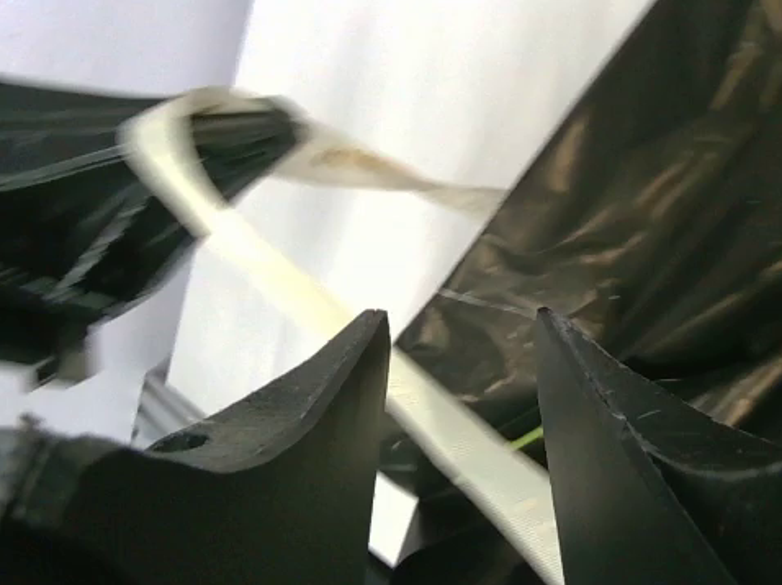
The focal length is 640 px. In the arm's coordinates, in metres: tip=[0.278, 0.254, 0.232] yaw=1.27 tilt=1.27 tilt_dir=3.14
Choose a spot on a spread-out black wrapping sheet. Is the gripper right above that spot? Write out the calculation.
Spread-out black wrapping sheet: at (750, 208)
Going straight down, the gripper lands at: (715, 356)
Error right in the image ≈ 0.025 m
Error up in the image ≈ 0.054 m
Image right, in the arm's axes = (cos(yaw), sin(yaw)) = (cos(1.27), sin(1.27)) = (0.296, 0.955)
Image up, in the arm's axes = (-sin(yaw), cos(yaw)) = (-0.955, 0.296)
Move = error right · image right + error up · image up = 0.025 · (0.296, 0.955) + 0.054 · (-0.955, 0.296) = (-0.044, 0.040) m
New position = tip + move = (0.278, 0.254) + (-0.044, 0.040) = (0.234, 0.294) m
Distance to move = √((-0.044)² + 0.040²) = 0.059 m
Lined up (within 0.02 m)? 0.059 ≥ 0.02, so no
